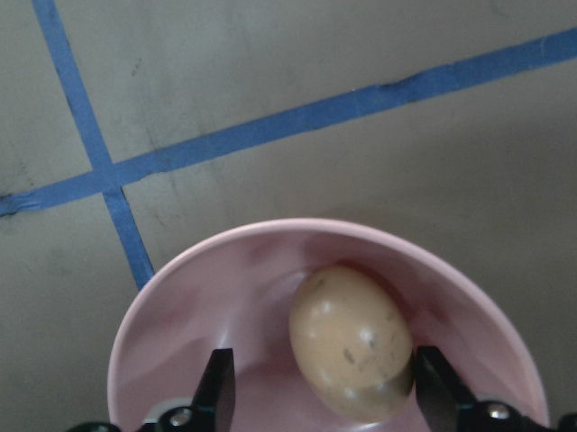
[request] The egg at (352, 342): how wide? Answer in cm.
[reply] Roughly 4.0 centimeters
